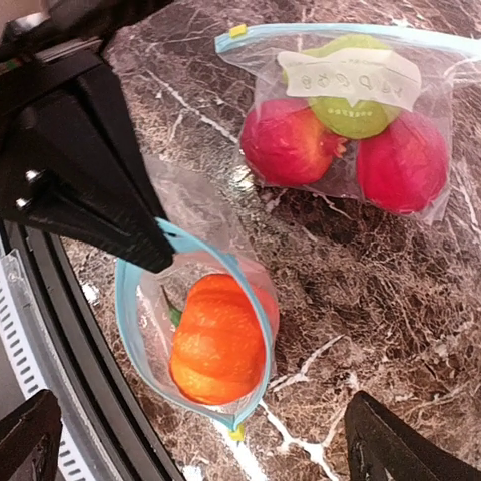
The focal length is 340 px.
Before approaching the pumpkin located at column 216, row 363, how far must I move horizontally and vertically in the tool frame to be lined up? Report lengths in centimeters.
Aligning the claw with the pumpkin located at column 216, row 363 in the end effector's frame takes 0.7 cm to the right and 3.9 cm down.

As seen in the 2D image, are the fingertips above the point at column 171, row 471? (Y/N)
Y.

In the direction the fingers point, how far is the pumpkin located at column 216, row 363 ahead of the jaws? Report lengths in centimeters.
6.0 cm in the pointing direction.

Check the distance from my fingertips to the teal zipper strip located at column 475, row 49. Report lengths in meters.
About 0.278 m straight-line.

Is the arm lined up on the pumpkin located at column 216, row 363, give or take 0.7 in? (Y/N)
N

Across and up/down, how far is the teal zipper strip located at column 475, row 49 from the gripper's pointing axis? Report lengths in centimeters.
Shift 19.2 cm to the right and 13.9 cm up.

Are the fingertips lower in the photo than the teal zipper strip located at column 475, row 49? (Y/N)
Y.

